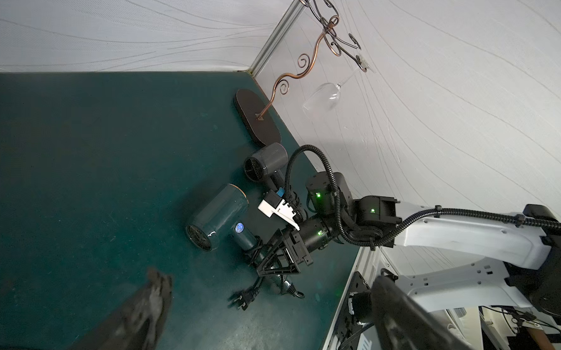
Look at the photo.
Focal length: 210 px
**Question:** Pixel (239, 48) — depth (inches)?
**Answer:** about 26.8 in

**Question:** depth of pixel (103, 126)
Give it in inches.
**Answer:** about 14.9 in

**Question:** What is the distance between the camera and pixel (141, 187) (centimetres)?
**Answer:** about 37.7 cm

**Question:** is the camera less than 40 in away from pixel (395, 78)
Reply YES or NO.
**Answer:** YES

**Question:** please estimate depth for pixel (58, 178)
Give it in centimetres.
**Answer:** about 30.6 cm

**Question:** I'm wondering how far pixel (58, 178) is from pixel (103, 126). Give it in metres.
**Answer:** about 0.117 m

